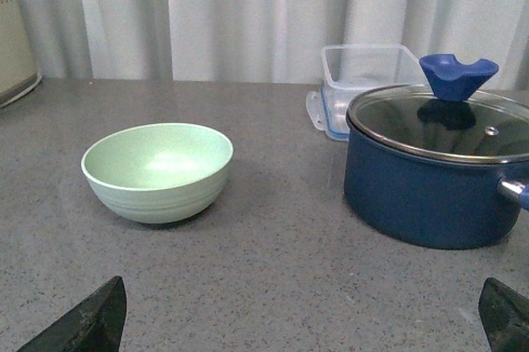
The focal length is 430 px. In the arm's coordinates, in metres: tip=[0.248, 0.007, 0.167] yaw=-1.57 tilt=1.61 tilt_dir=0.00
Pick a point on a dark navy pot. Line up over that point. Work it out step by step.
Dark navy pot: pixel (448, 171)
Going straight down, the gripper lands: below the image
Gap right in the image: about 0.129 m
Gap up in the image: about 0.211 m
Image right, in the arm's axes = (cos(yaw), sin(yaw)) = (cos(-1.57), sin(-1.57)) = (0.001, -1.000)
Image up, in the arm's axes = (-sin(yaw), cos(yaw)) = (1.000, 0.001)
Move = gap right * image right + gap up * image up = 0.129 * (0.001, -1.000) + 0.211 * (1.000, 0.001) = (0.211, -0.129) m
Goal = tip + move = (0.248, 0.007) + (0.211, -0.129) = (0.459, -0.122) m
Distance to move = sqrt(0.211^2 + (-0.129)^2) = 0.247 m
Already lined up (within 0.02 m)? 0.247 >= 0.02, so no
